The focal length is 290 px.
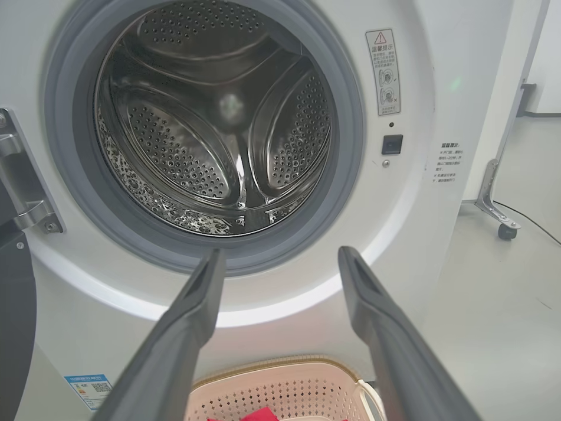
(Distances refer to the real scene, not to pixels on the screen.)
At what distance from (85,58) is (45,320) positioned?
1.066 ft

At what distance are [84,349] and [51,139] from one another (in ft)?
0.945

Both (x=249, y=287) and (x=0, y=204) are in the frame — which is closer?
(x=0, y=204)

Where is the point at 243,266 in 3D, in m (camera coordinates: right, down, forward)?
(-0.045, 0.068, 0.345)

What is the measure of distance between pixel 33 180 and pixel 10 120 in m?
0.061

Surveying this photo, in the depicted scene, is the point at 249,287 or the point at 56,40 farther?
the point at 249,287

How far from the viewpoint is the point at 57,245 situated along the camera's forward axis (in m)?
0.329

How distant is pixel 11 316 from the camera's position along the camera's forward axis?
0.258m

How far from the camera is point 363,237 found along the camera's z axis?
1.058 feet

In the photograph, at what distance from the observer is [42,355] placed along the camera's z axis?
1.216 ft

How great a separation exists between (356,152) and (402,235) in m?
0.113

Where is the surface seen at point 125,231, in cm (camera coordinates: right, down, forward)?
(-18.0, 2.4, 33.0)

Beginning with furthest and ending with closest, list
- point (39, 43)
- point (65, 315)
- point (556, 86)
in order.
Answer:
point (556, 86)
point (65, 315)
point (39, 43)

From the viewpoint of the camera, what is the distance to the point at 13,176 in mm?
285

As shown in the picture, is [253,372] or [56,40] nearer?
[56,40]

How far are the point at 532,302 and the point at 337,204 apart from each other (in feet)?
2.471

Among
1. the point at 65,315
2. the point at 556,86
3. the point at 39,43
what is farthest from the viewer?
the point at 556,86

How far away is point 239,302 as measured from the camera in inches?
14.39

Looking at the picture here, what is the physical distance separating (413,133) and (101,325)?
43.1cm

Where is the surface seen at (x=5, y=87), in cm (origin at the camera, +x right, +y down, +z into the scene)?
(-25.0, -11.3, 25.3)

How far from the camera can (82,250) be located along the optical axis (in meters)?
0.335

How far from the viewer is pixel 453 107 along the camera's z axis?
0.260 meters

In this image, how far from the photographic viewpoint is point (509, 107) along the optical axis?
2.896ft
